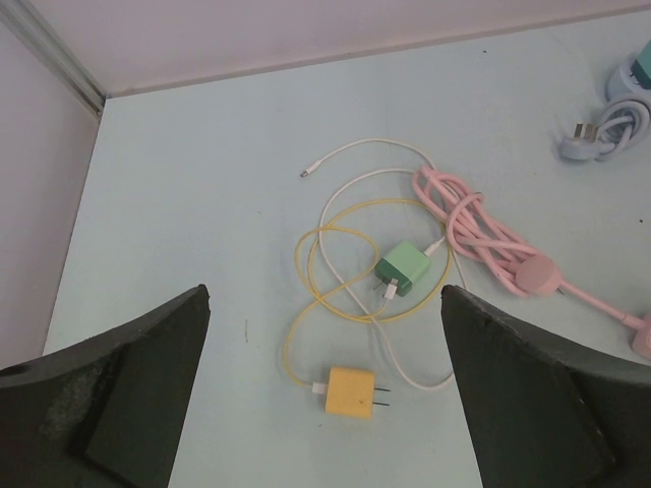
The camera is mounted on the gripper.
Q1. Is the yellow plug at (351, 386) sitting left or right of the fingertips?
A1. right

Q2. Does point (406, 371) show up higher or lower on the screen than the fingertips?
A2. lower

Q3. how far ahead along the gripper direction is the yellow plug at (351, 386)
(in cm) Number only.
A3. 5.0

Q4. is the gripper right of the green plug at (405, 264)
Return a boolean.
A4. false

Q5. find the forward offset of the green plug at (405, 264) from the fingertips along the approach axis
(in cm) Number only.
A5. 16.1

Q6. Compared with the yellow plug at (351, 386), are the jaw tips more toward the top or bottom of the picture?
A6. top

